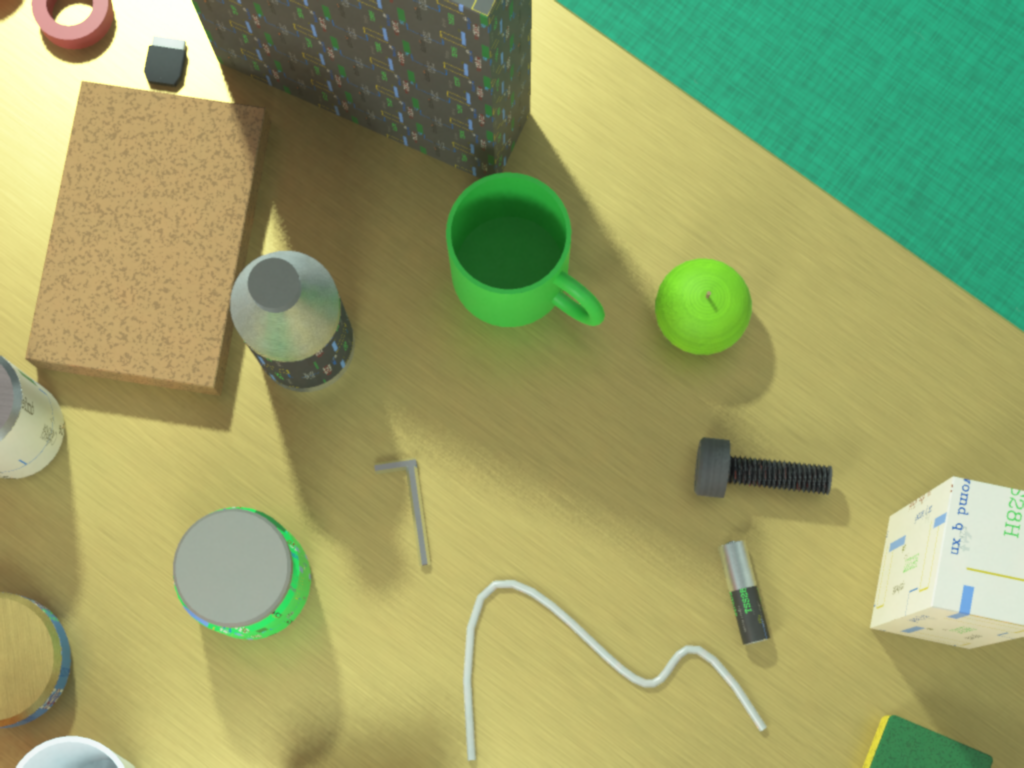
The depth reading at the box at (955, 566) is 1.11 m.
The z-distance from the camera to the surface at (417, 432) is 1.32 m.
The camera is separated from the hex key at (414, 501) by 1.31 m.
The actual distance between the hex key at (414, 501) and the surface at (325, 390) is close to 0.10 m.
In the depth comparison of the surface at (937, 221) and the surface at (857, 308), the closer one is the surface at (857, 308).
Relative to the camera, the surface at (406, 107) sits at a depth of 1.27 m.
